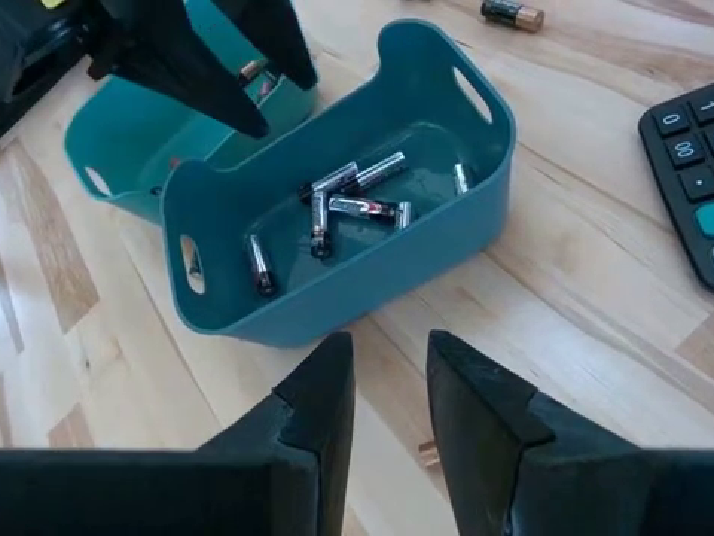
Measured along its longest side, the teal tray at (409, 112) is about 201 mm.
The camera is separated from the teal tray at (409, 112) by 339 mm.
